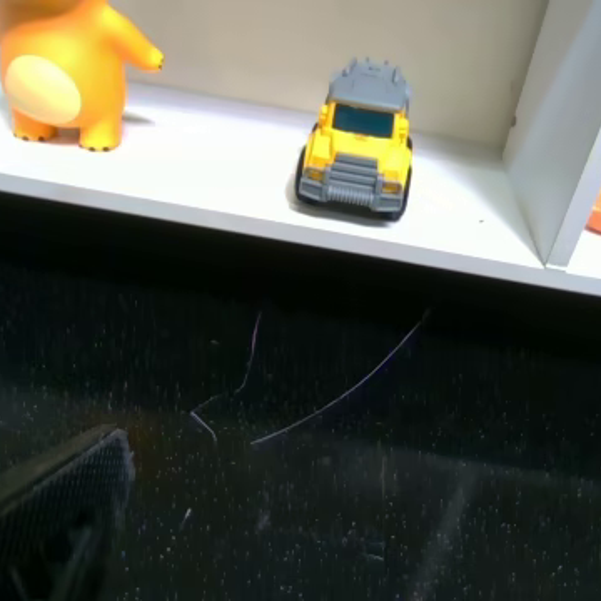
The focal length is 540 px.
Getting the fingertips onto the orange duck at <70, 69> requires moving 17.5 cm to the left, 5.6 cm up and 24.4 cm forward.
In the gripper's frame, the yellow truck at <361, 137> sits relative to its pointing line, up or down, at 2.4 cm up.
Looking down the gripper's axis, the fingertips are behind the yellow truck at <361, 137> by 22.3 cm.
